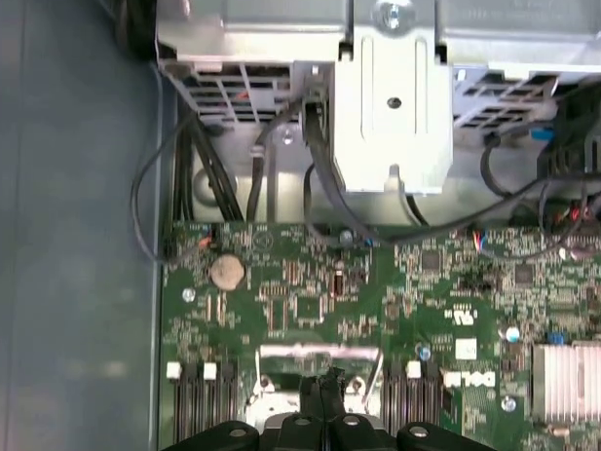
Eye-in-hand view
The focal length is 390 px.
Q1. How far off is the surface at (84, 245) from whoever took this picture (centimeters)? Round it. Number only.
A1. 15

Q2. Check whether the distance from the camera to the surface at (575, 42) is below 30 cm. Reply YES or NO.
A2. YES.

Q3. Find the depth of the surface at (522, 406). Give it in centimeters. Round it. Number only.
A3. 23

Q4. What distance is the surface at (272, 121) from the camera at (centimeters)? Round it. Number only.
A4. 23

